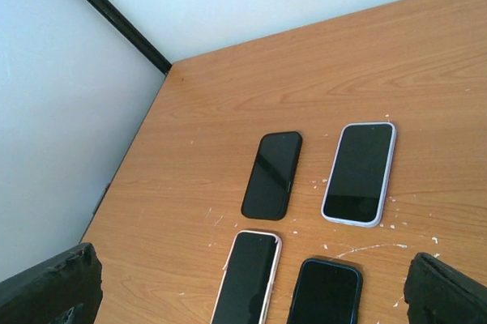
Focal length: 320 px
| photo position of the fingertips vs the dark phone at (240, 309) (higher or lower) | higher |
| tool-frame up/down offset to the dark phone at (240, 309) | down 295mm |
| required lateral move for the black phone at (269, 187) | right |
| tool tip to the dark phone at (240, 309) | 356mm |
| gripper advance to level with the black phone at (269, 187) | 338mm |
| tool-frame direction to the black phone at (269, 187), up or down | down |
